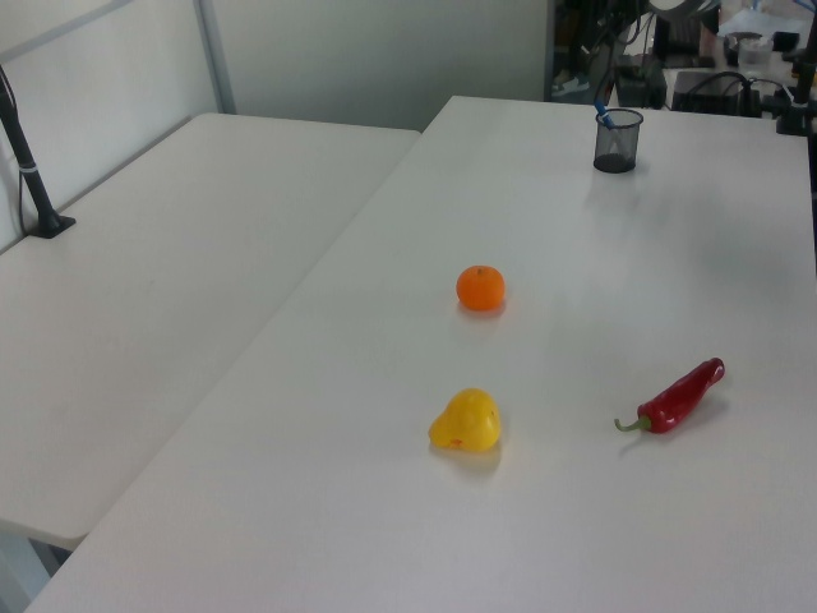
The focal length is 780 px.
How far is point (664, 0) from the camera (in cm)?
106.1
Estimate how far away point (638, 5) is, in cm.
122.8
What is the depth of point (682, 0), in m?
1.05
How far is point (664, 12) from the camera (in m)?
1.08
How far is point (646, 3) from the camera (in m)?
1.22
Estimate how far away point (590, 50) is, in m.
1.30
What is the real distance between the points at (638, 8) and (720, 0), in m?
0.17
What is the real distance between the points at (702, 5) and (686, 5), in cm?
2.2
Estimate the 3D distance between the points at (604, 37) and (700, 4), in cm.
26.9
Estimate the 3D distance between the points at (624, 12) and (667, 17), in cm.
17.3
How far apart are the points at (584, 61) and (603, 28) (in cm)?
10.2
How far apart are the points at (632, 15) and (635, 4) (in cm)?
2.3
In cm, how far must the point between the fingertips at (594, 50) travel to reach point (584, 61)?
4.1
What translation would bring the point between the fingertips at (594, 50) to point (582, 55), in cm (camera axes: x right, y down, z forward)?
-2.8, 2.1, -3.6
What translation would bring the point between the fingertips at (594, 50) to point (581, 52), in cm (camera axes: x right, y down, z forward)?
-3.1, 1.7, -3.7
